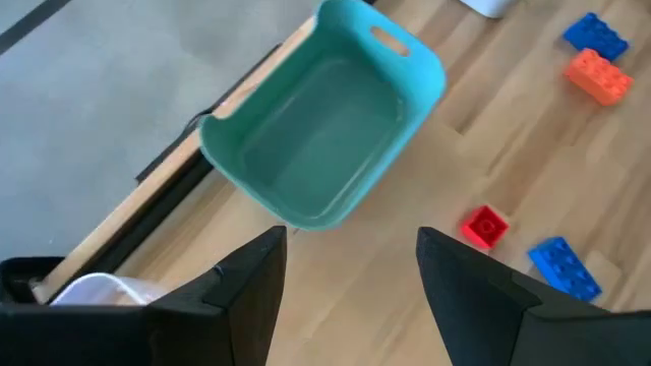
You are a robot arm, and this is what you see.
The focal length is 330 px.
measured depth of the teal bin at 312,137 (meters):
0.35
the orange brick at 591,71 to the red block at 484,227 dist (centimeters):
23
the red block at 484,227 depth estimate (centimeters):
32
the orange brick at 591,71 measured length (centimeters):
7
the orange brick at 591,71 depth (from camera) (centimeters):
37
